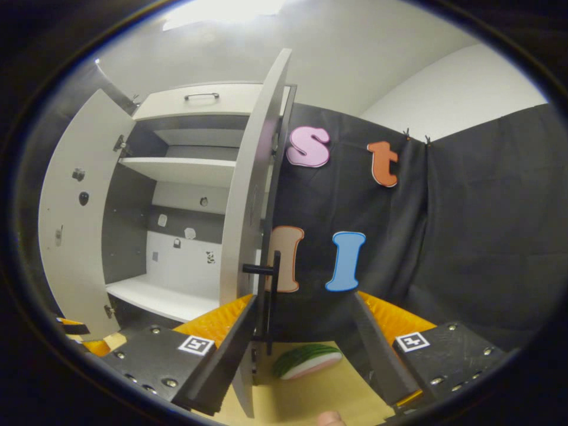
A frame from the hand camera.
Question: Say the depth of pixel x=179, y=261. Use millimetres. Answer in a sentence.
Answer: Relative to the camera, pixel x=179, y=261 sits at a depth of 664 millimetres.

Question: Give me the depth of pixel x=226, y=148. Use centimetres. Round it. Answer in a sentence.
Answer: Pixel x=226, y=148 lies at roughly 68 centimetres from the camera.

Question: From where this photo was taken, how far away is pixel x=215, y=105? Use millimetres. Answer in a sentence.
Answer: Along the camera's viewing axis, pixel x=215, y=105 is 419 millimetres out.

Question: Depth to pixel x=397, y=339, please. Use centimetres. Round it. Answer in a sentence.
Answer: From where the picture was taken, pixel x=397, y=339 is about 6 centimetres away.

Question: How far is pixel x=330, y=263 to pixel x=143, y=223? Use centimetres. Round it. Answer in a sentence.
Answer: The straight-line distance between pixel x=330, y=263 and pixel x=143, y=223 is 79 centimetres.

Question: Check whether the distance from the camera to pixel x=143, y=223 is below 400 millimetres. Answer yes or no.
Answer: no

